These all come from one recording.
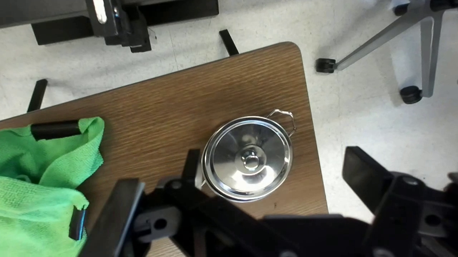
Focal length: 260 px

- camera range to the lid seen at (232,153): 29 centimetres
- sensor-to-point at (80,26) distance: 90 centimetres
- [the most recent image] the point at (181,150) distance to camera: 31 centimetres
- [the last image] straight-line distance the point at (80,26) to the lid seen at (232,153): 88 centimetres
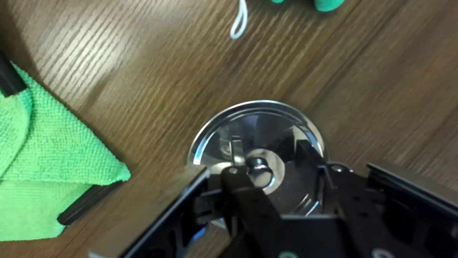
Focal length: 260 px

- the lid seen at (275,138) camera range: 17 centimetres
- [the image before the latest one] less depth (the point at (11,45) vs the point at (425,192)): the point at (425,192)
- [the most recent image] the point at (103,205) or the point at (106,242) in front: the point at (106,242)
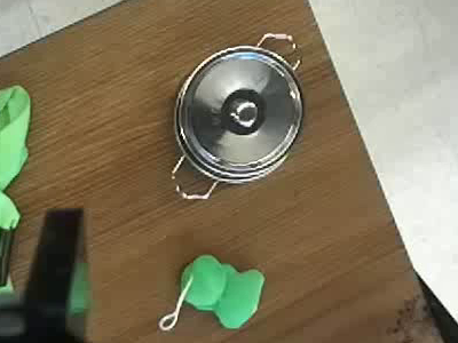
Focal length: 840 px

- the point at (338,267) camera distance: 71 centimetres
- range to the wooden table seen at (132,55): 64 centimetres
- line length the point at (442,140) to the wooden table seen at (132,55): 90 centimetres
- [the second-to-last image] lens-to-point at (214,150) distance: 18 centimetres
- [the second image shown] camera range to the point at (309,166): 14 centimetres
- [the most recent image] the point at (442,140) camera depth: 143 centimetres
